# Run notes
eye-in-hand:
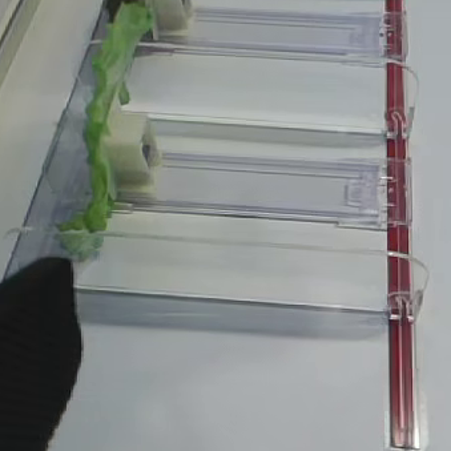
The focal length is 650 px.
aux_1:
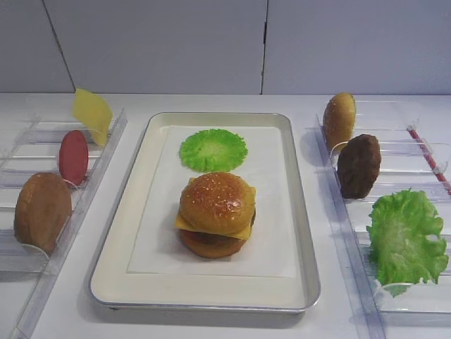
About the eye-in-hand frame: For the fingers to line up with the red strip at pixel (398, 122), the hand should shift 0.058 m to the right.
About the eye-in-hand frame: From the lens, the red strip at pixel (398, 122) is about 0.362 m away.
